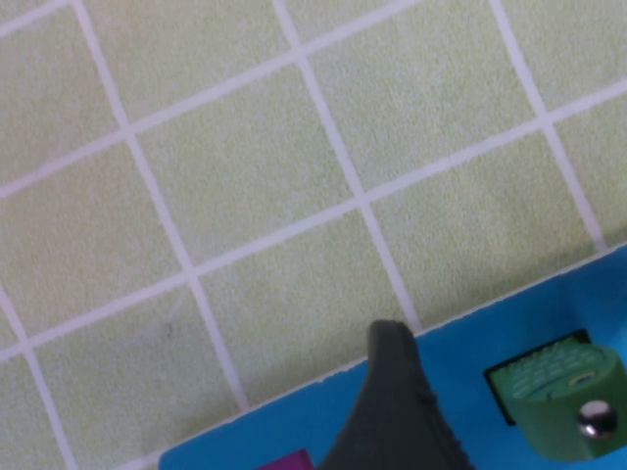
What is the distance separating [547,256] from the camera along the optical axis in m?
0.14

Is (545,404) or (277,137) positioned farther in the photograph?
(277,137)

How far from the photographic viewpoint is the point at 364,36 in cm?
14.9

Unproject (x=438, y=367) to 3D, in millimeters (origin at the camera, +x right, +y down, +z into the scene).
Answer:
(28, 29, 136)

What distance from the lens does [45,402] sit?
0.15 m

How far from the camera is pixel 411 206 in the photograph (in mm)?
144

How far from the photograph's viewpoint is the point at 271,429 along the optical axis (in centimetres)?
14.0

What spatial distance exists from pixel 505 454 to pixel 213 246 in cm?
8.4

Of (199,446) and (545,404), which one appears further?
(199,446)

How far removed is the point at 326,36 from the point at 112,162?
64 mm

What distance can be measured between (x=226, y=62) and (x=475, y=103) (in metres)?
0.06

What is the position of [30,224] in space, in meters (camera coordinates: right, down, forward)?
(-0.074, -0.004, 0.157)

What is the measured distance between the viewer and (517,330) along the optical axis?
13.4 centimetres

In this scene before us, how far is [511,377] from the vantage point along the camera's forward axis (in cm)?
12.6

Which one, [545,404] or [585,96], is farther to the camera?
[585,96]

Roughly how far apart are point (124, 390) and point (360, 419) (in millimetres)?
93

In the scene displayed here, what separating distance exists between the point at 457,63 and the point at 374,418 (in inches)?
3.91

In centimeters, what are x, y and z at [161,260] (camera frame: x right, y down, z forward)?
(-3.9, 0.5, 15.2)

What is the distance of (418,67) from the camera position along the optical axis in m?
0.15

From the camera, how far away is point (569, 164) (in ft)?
0.46

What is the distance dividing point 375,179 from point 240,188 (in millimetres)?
34
